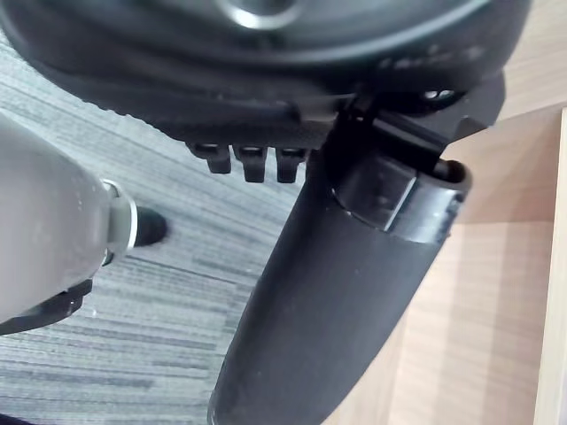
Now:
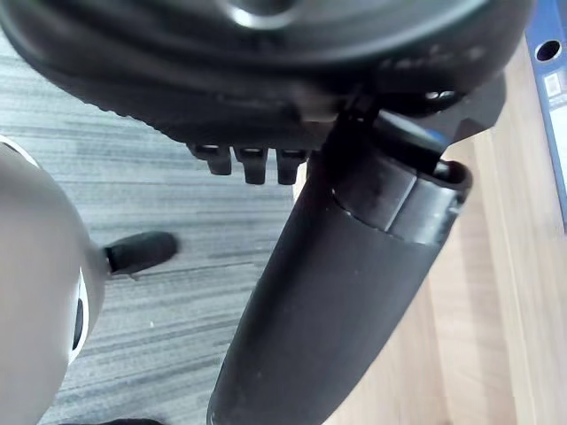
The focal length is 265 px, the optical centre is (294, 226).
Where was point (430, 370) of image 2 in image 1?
out of view
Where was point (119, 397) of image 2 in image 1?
[18, 385]
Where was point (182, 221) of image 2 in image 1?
[181, 211]
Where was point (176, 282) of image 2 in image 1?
[145, 274]
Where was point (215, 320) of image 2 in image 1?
[169, 333]
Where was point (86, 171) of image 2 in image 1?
[104, 115]
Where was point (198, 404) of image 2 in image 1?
out of view
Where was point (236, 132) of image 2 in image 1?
on the gripper
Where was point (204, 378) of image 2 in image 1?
[126, 398]
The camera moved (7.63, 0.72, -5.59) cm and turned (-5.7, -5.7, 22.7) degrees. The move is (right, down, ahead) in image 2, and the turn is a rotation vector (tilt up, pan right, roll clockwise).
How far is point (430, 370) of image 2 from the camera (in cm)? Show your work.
Match in image 1: out of view, so can't triangulate
Depth ≈ 72.3 cm
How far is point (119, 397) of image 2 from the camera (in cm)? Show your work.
Match in image 1: (18, 385)
Lens distortion: too large to triangulate
Depth ≈ 49.8 cm
